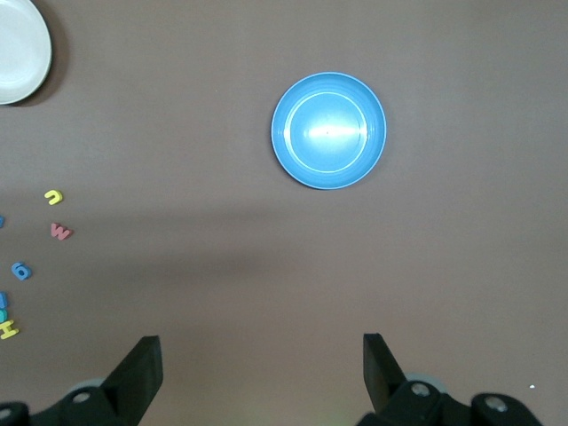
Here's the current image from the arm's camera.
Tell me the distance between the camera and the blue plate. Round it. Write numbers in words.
Sixty centimetres.
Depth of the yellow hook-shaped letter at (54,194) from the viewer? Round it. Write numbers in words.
Sixty-two centimetres.
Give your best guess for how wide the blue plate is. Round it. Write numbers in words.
Nineteen centimetres.
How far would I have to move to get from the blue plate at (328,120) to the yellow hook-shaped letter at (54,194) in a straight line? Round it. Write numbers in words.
Fifty-one centimetres.
